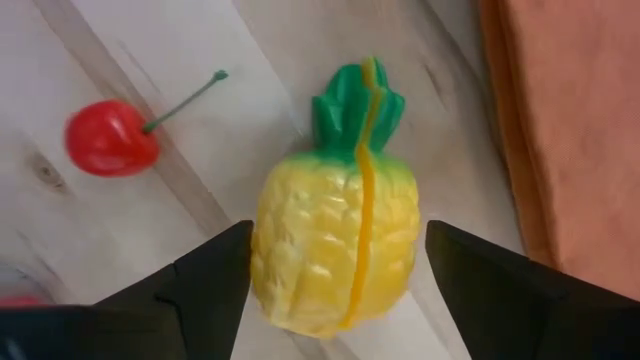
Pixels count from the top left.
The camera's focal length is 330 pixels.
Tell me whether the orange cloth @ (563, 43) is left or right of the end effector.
Right
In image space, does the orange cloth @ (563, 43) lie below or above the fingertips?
Above
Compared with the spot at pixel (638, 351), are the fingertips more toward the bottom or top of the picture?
Top
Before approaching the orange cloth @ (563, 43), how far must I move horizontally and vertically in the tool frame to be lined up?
Right 2.4 in, up 2.4 in
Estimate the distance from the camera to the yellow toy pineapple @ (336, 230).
3.2 in
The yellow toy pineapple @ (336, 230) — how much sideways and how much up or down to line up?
Left 0.3 in, up 0.6 in
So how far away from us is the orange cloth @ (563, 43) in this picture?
3.7 in
